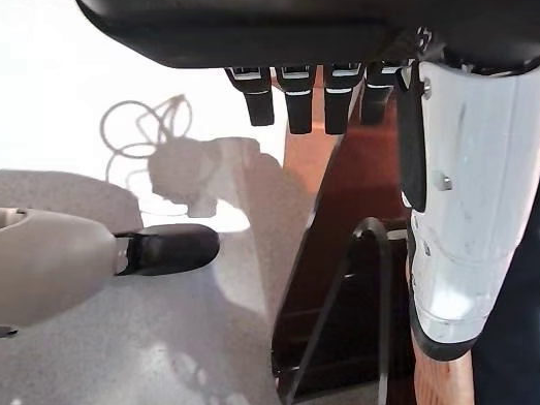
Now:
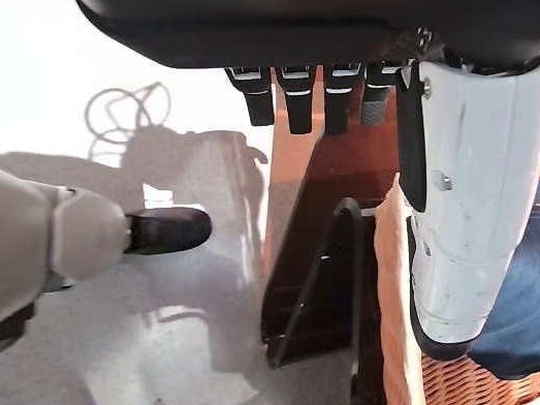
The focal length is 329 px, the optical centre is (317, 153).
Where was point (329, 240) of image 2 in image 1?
[349, 262]
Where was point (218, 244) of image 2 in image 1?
[226, 263]
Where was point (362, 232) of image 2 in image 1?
[390, 259]
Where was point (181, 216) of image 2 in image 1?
[184, 233]
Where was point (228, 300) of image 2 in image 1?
[237, 326]
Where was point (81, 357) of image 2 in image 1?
[75, 390]
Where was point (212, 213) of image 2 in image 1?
[220, 229]
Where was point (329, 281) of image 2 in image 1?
[349, 310]
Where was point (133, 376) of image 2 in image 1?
out of view
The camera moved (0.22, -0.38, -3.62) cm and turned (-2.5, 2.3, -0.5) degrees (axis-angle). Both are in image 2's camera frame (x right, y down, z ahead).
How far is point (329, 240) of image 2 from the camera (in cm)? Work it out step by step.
In image 1: (349, 262)
Lens distortion: small
Without the rotation = (349, 262) rotated by (2.5, -2.3, 0.5) degrees = (335, 246)
Shift in x = 335 - 329 = 6 px, too small to triangulate
Depth by eye ≈ 29.8 cm
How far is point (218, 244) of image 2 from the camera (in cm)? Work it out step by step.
In image 1: (226, 263)
Lens distortion: small
Without the rotation = (226, 263) rotated by (2.5, -2.3, 0.5) degrees = (212, 248)
Shift in x = 212 - 218 = -6 px, too small to triangulate
Depth by eye ≈ 48.5 cm
